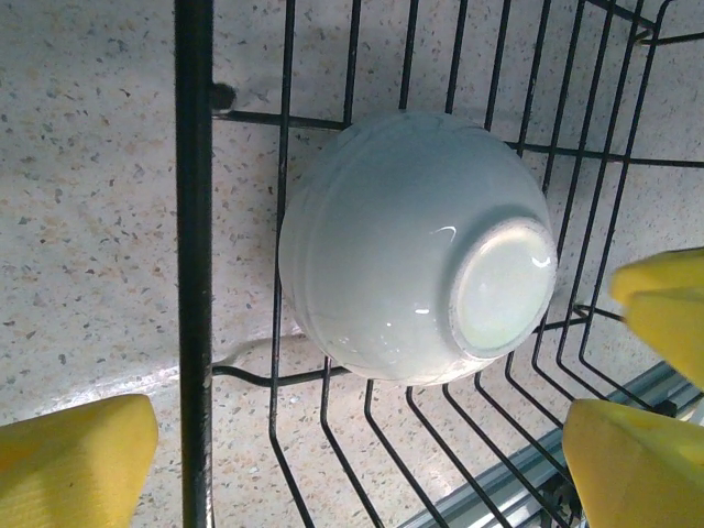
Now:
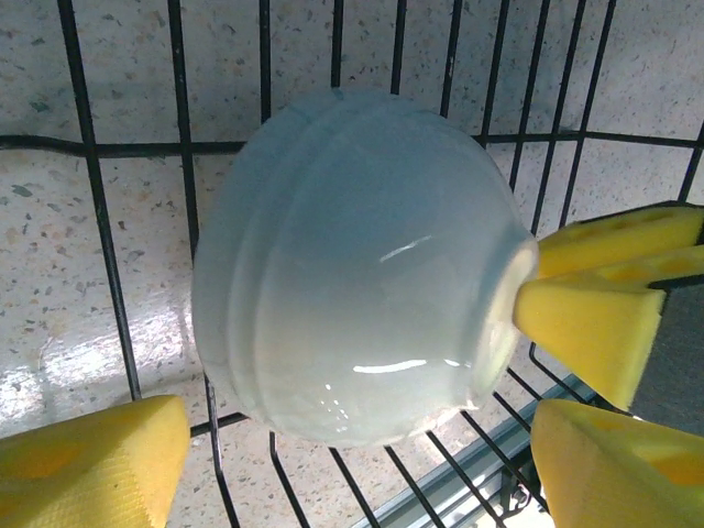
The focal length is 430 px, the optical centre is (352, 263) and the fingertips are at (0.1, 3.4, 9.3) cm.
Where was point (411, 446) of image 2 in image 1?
[466, 442]
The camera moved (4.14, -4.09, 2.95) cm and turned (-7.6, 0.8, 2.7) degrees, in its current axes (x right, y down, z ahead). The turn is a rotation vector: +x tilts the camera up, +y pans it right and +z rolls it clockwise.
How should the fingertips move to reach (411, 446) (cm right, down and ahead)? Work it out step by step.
Same point in image 1: (466, 442)
Lens distortion: small
Corrected for the turn = (466, 442) rotated by (7.6, -0.8, -2.7) degrees = (461, 373)
Disparity in y = 373 - 446 = -73 px
Pixels from centre = 373 - 263 = 110 px
Depth = (focal length · move down - pixels from centre · move ahead) / disparity = (430 · (-4.09) - 110 · 2.95) / (-73) = (-1758.7 - 324.5) / (-73) = -2083.2 / (-73) = 28.5 cm
Right of the camera = (x - centre x) · depth / focal length = (411 - 352) · 28.5 / 430 = 3.9 cm
Down from the camera = (y - centre y) · depth / focal length = (446 - 263) · 28.5 / 430 = 12.1 cm
Offset = (right, down, depth) - fingertips = (3.9, 12.1, 28.5) - (0.1, 3.4, 9.3) = (3.8, 8.7, 19.2) cm
Is that point where the fingertips would close? no
